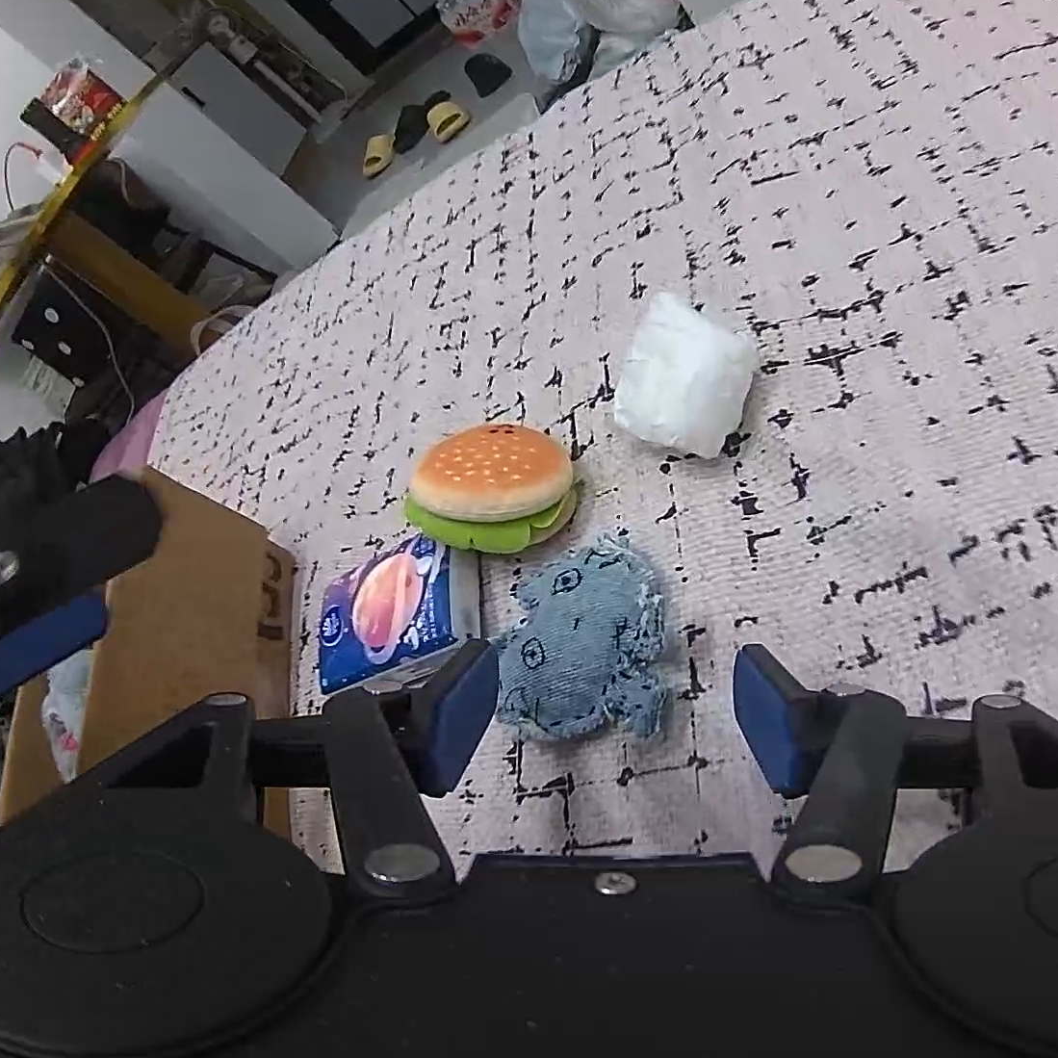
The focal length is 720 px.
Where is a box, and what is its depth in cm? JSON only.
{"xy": [200, 620], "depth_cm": 26.2}
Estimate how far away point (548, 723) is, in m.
0.198
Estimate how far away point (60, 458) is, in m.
0.713
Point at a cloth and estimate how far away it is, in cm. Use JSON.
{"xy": [575, 667], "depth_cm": 19.9}
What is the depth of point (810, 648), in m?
0.184
